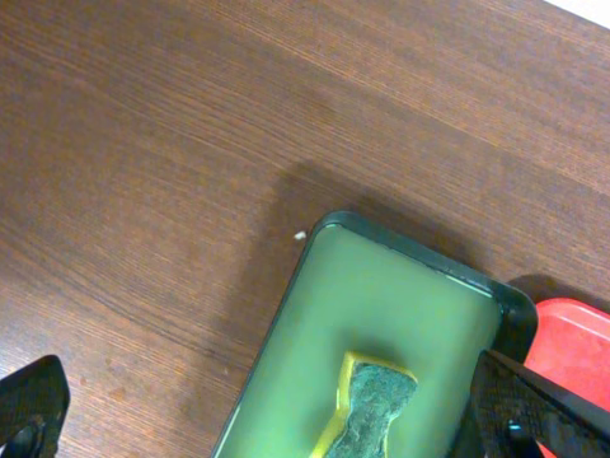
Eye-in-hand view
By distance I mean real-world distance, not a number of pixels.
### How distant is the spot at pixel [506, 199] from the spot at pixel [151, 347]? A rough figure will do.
~33 cm

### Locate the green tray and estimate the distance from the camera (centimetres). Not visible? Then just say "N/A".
[399, 319], 35 cm

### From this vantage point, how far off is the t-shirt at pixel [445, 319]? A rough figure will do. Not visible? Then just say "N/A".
N/A

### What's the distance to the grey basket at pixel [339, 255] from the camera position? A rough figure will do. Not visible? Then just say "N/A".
N/A

